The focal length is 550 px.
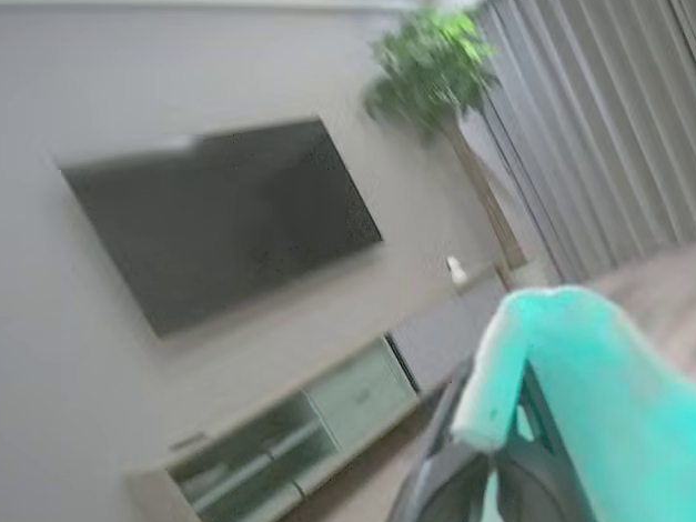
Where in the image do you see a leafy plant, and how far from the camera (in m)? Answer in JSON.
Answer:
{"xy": [432, 74], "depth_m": 3.142}

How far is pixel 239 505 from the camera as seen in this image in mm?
1888

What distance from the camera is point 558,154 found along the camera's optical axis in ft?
11.74

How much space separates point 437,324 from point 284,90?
4.639 ft

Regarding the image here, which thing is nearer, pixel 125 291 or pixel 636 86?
pixel 125 291

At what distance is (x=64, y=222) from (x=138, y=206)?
239mm

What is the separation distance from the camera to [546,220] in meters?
3.78

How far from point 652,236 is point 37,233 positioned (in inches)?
124.46

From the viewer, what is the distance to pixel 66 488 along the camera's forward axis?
1922mm

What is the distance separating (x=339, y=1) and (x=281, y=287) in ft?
6.11

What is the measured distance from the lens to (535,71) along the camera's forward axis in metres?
3.54

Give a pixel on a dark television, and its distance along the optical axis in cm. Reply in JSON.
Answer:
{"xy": [220, 220], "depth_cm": 247.1}

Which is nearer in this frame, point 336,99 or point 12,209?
point 12,209

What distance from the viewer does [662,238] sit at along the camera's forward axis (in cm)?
321.5

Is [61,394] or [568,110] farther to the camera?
[568,110]

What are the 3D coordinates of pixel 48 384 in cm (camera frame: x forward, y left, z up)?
(201.0, 95.2, -41.2)

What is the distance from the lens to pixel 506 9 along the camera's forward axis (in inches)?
140.74

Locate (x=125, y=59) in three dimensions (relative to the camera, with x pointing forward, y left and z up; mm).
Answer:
(2599, 867, 803)

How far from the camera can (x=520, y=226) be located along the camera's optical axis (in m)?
3.68
